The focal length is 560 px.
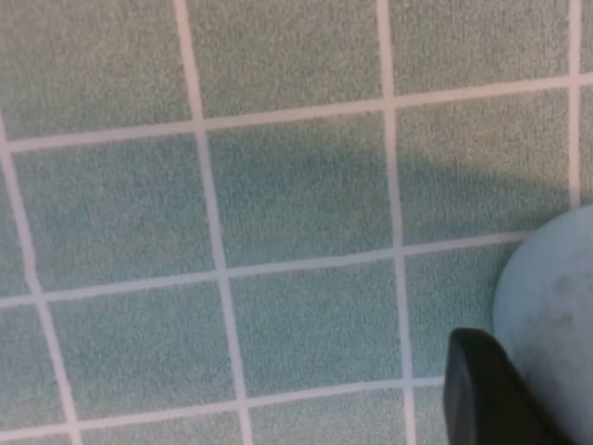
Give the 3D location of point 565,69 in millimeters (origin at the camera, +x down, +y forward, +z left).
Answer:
(-42, 149, -70)

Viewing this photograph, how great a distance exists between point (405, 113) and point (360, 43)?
0.022 m

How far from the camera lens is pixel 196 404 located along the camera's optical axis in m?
0.169

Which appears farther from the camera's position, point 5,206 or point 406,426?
point 406,426

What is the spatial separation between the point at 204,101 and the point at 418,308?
84mm

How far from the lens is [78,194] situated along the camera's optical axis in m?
0.150

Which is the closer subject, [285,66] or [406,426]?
[285,66]

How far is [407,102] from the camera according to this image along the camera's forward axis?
14.9 cm

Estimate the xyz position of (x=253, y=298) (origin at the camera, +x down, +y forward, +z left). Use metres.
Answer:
(0.020, 0.161, 0.013)

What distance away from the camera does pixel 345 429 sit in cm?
17.5

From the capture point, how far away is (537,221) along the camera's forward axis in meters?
0.159

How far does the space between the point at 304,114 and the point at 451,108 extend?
0.039 m

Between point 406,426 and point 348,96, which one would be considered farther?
point 406,426

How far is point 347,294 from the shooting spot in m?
0.162

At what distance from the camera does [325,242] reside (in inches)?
6.22

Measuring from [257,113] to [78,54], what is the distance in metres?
0.047

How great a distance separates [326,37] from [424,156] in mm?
41

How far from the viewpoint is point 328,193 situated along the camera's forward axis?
15.5 centimetres

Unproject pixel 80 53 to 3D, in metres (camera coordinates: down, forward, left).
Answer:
(-0.044, 0.142, 0.055)

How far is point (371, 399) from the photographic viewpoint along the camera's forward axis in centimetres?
17.2
